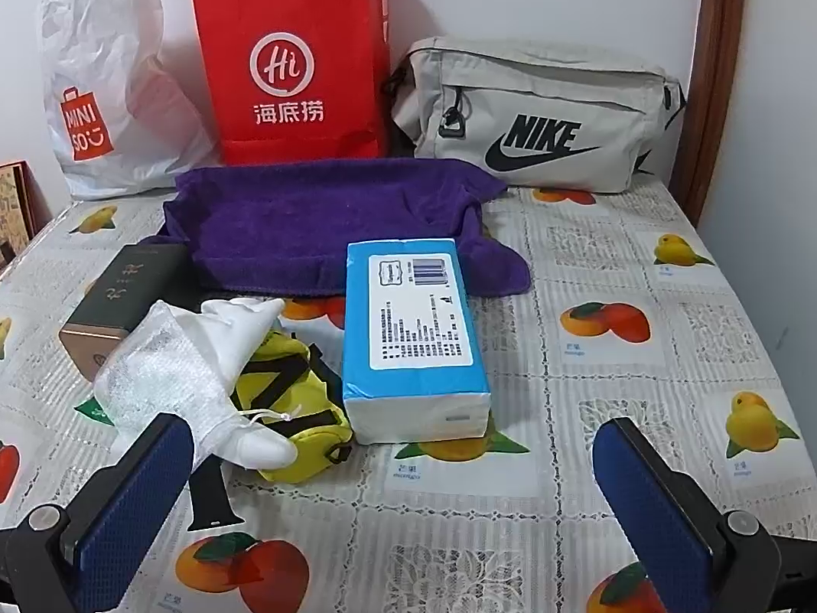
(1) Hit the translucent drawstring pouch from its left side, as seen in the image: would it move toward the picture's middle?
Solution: Yes.
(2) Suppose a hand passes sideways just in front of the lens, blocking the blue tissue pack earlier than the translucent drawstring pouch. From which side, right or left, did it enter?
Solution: Right.
